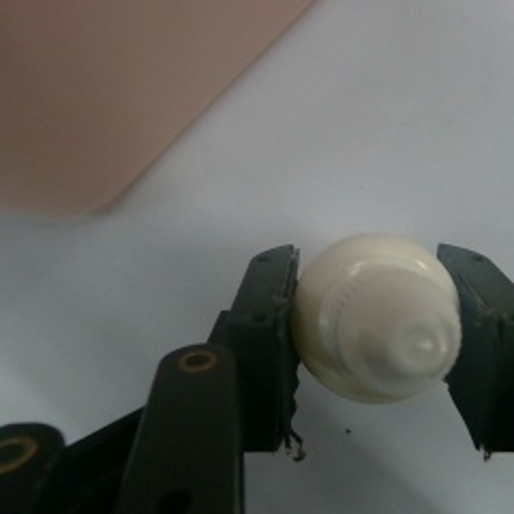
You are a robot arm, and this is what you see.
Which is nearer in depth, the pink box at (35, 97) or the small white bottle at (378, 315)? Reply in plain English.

When the pink box at (35, 97) and the small white bottle at (378, 315) are compared by distance to the camera, the closer is the small white bottle.

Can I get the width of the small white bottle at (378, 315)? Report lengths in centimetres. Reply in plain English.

For the small white bottle at (378, 315), the width is 2.9 centimeters.

